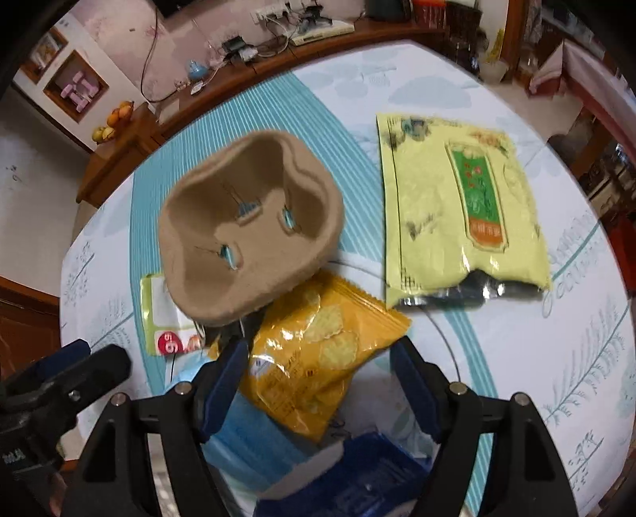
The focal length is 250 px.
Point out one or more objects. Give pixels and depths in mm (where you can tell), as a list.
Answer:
- orange snack bag [318,358]: 111 mm
- brown pulp cup carrier [251,235]: 157 mm
- blue pack [358,477]
- yellow-green packet [457,223]: 110 mm
- green-white wrapper [167,318]: 140 mm

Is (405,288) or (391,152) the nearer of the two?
(405,288)

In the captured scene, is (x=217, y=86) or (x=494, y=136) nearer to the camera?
(x=494, y=136)

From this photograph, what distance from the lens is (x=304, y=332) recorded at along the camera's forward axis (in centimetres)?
11.6

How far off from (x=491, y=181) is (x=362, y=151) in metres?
0.09

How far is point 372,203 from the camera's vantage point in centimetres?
14.7

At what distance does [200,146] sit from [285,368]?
0.22 m

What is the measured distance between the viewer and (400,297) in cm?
11.5

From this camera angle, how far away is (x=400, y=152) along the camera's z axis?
13.7 centimetres

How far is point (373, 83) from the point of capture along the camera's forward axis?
0.18 metres

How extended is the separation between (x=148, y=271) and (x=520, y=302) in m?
0.28

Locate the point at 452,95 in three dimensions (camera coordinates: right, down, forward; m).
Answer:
(0.128, -0.172, 0.160)

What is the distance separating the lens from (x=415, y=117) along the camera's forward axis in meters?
0.15

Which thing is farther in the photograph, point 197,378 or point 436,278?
point 436,278

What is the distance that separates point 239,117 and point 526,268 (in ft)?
0.89

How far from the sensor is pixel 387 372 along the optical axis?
0.12 metres

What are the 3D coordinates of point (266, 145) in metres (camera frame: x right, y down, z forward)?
(-0.031, -0.076, 0.127)

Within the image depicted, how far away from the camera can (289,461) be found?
11.1 cm
